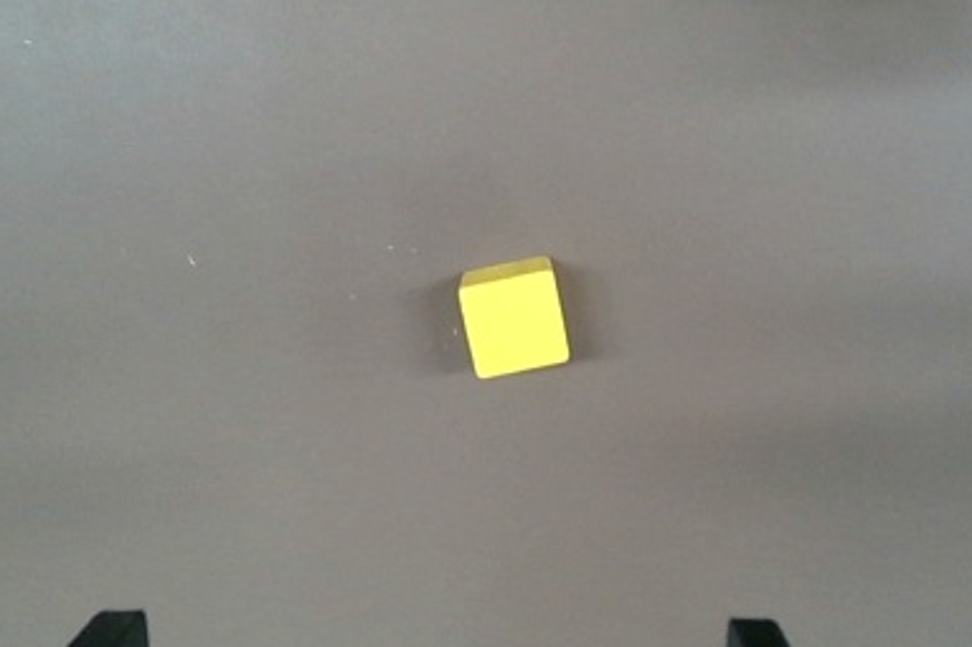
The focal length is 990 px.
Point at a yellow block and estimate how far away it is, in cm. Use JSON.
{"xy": [508, 300], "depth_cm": 50.1}
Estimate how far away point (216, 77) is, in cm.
52.7
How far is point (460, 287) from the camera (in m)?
0.549
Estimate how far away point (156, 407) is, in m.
0.564
